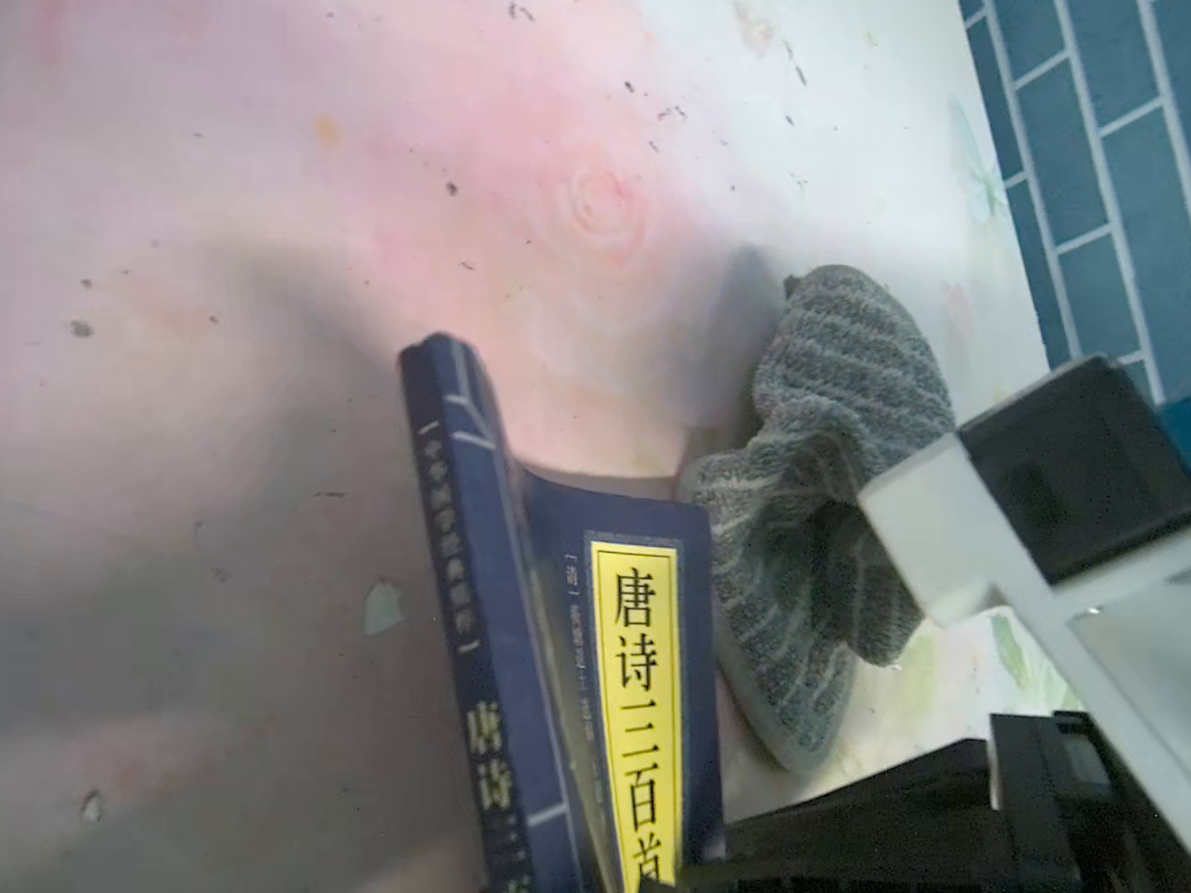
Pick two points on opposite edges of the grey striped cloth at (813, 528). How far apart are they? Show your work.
True size ≈ 12.4 cm
Edges: (731, 684), (918, 329)
Size in the image = √((918 − 731)² + (684 − 329)²) = 401 px
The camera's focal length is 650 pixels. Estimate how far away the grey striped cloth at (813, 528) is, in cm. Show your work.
Distance = focal length × true size / size in the image = 650 × 12.4 / 401 = 20.1 cm
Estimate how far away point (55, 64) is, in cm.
11.5
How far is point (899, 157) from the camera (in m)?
0.349
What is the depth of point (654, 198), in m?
0.214
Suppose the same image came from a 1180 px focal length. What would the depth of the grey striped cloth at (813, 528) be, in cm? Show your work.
Distance = focal length × true size / size in the image = 1180 × 12.4 / 401 = 36.5 cm
